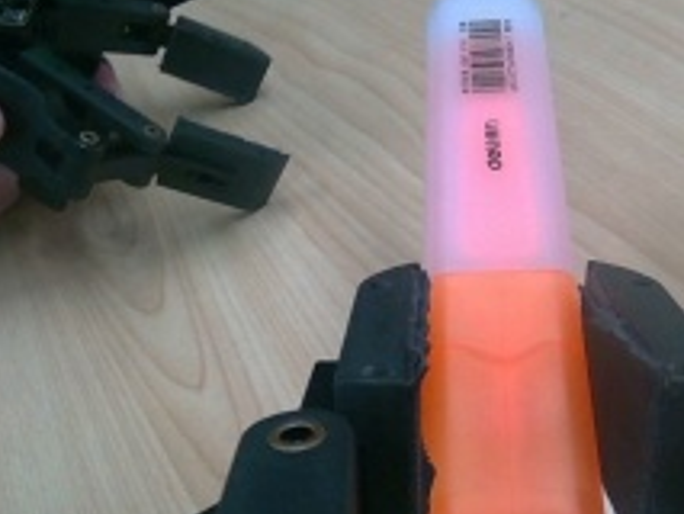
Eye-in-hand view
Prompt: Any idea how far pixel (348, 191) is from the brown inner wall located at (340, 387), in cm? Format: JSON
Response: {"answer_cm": null}

Prompt: Point to the orange highlighter, then give the depth in cm. Format: JSON
Response: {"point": [499, 171], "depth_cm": 12.0}

Prompt: Checking: how far is pixel (49, 332) from my camera right now, in cm? Format: JSON
Response: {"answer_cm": 24.7}

